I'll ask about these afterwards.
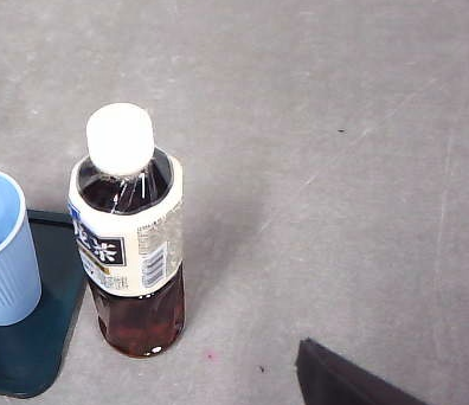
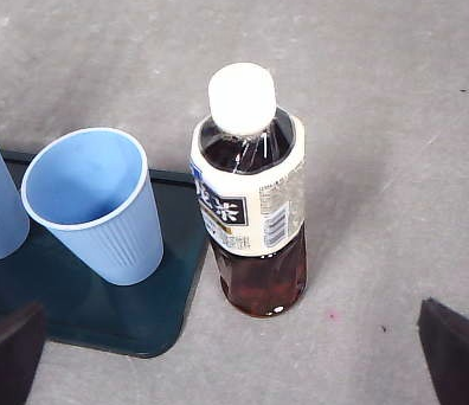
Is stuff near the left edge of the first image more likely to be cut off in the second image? No.
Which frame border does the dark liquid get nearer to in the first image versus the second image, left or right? Left.
